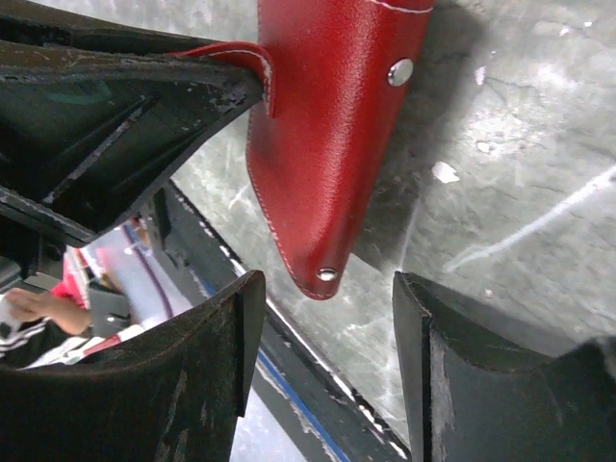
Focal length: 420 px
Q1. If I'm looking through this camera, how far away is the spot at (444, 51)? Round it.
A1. About 4 in.

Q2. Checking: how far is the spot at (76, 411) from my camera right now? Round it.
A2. Depth: 2 in.

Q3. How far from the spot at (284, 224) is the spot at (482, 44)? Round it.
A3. Around 3 in, point to point.

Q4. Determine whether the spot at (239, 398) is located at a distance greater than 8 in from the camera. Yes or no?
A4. no

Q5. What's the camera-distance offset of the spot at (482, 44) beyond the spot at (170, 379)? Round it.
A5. The spot at (482, 44) is farther by 1 in.

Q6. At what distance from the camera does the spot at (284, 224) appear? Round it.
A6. Roughly 6 in from the viewpoint.

